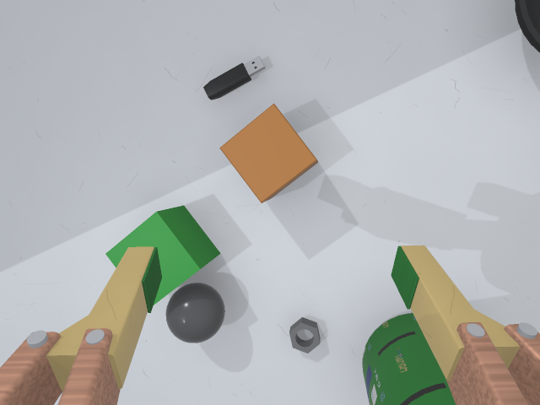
Viewed through the wrist-mounted camera, the ball is displaced vertically from the gripper's boresight by 8.5 centimetres down.
The lateral and vertical move bringing the gripper in line with the plug is 2.2 centimetres left and 4.0 centimetres up.
The nut sits 25.5 centimetres from the camera.
Depth-wise, along the approach, the cube at [268, 153] lies in front of the fingers by 8.7 centimetres.
